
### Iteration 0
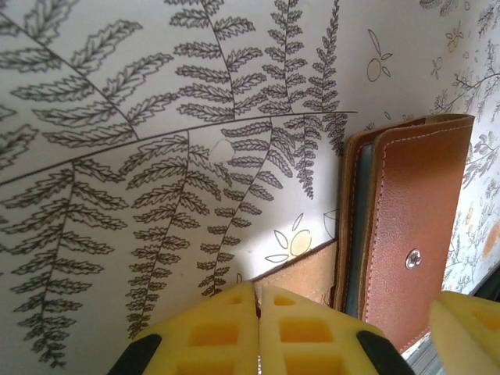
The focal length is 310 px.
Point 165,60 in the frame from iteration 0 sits 63 millimetres from the camera.

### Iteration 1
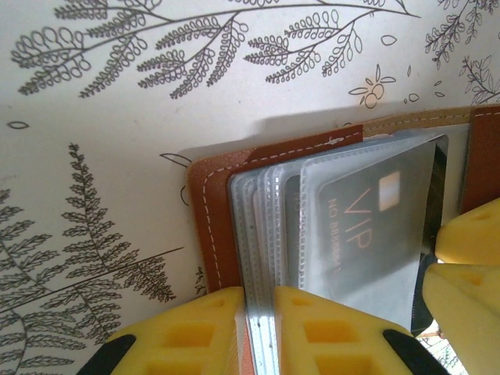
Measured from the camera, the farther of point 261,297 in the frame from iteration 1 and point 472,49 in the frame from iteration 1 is point 472,49 in the frame from iteration 1.
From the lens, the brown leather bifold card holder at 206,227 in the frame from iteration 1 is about 82 millimetres away.
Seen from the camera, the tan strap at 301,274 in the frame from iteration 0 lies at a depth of 112 millimetres.
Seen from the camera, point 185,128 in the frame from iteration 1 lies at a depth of 75 millimetres.
